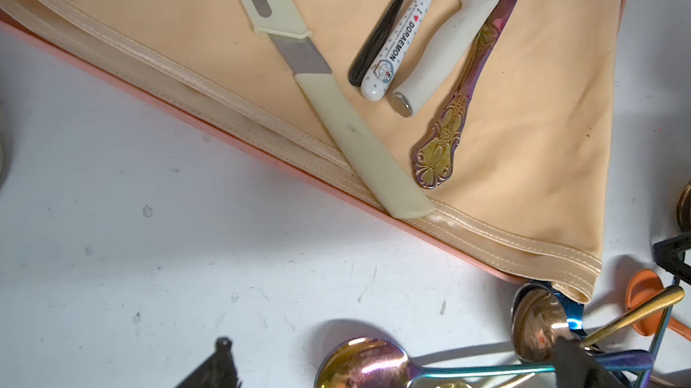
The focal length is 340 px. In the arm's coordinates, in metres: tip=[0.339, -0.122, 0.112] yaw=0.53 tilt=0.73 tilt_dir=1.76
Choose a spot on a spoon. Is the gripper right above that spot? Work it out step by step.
Spoon: pixel (365, 372)
Spot straight below the gripper: (345, 304)
Gap right in the image ≈ 0.008 m
Gap up in the image ≈ -0.028 m
Image right, in the arm's axes = (cos(yaw), sin(yaw)) = (cos(0.53), sin(0.53)) = (0.863, 0.506)
Image up, in the arm's axes = (-sin(yaw), cos(yaw)) = (-0.506, 0.863)
Move = gap right * image right + gap up * image up = 0.008 * (0.863, 0.506) + (-0.028) * (-0.506, 0.863) = (0.021, -0.020) m
Goal = tip + move = (0.339, -0.122) + (0.021, -0.020) = (0.360, -0.142) m
Distance to move = sqrt(0.021^2 + (-0.020)^2) = 0.029 m
Lined up (within 0.02 m)? 0.029 >= 0.02, so no
